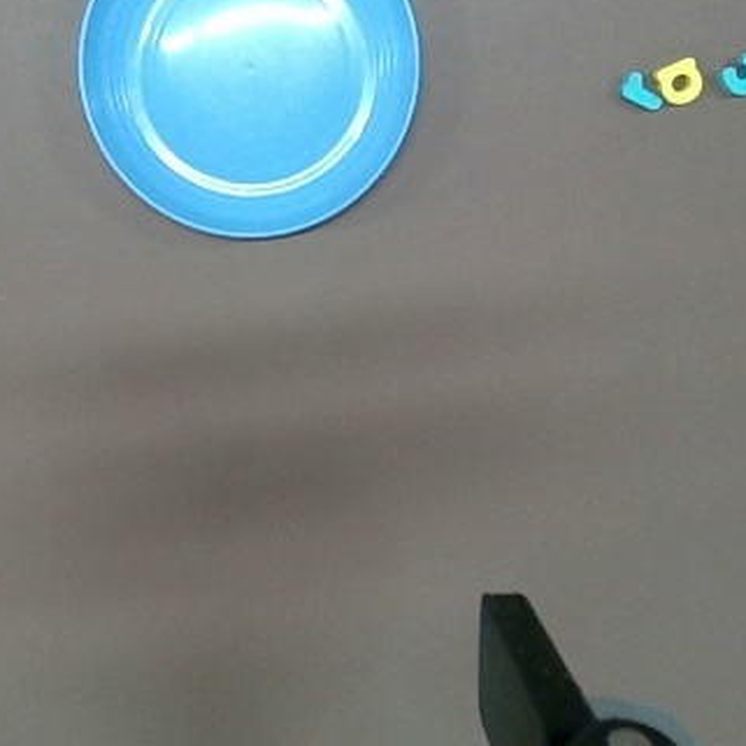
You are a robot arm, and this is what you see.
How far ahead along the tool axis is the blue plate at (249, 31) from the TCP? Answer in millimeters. 389 millimeters from the fingertips.
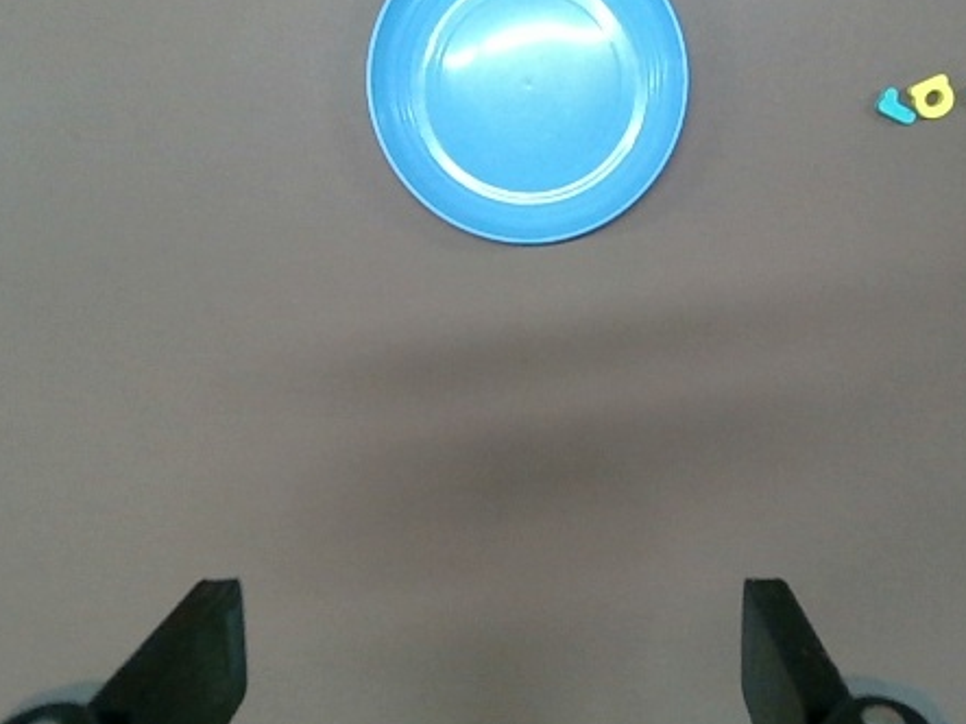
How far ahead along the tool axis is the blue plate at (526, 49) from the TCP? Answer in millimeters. 387 millimeters from the fingertips.
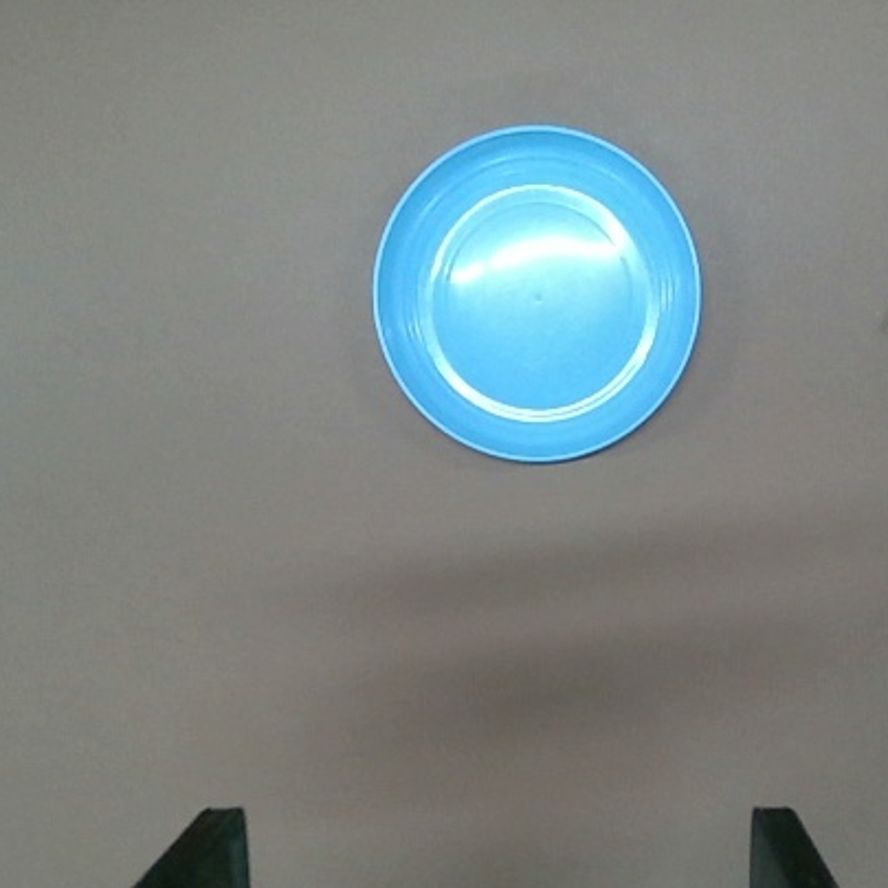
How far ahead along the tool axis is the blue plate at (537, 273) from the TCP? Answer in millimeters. 382 millimeters from the fingertips.
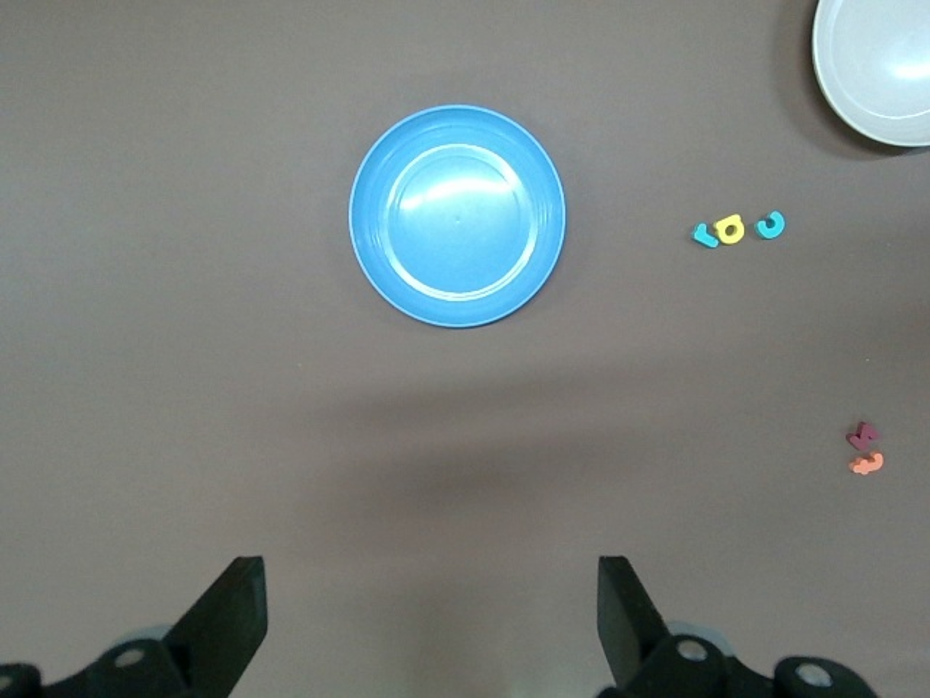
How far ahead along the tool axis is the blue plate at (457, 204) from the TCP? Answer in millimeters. 382 millimeters from the fingertips.
